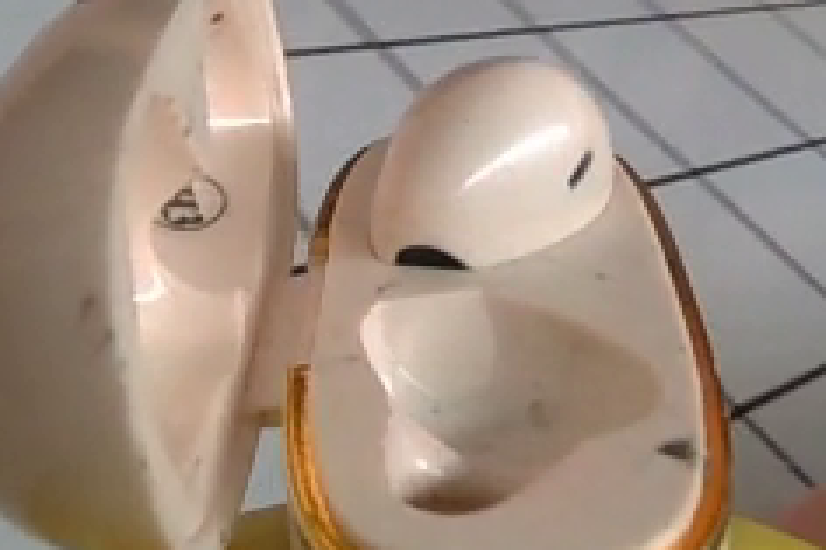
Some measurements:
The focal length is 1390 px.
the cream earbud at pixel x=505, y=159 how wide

1.5cm

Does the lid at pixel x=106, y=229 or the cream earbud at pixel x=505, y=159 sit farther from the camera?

The cream earbud

